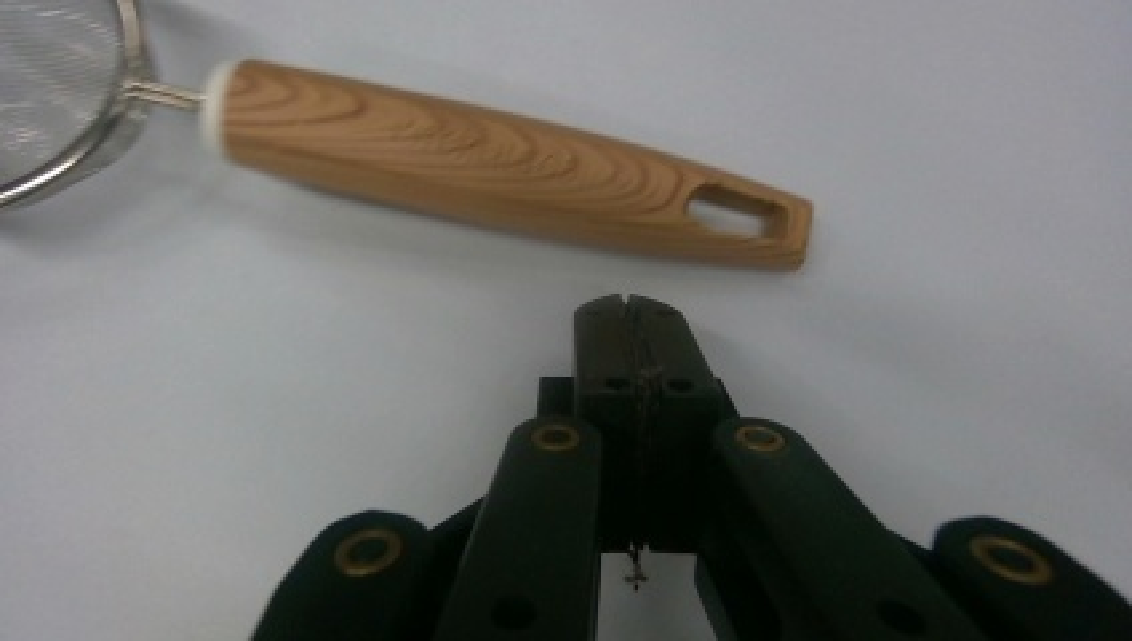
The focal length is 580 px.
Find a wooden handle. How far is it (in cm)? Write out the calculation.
Location: (468, 164)
Opposite edges: (221, 111), (808, 235)
Apparent span = sqrt((808 - 221)^2 + (235 - 111)^2) = 600 px
Actual span ≈ 11.8 cm
Depth = focal length * actual span / apparent span = 580 * 11.8 / 600 = 11.4 cm
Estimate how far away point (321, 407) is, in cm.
11.7
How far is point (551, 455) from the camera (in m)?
0.070
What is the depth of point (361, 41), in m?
0.148
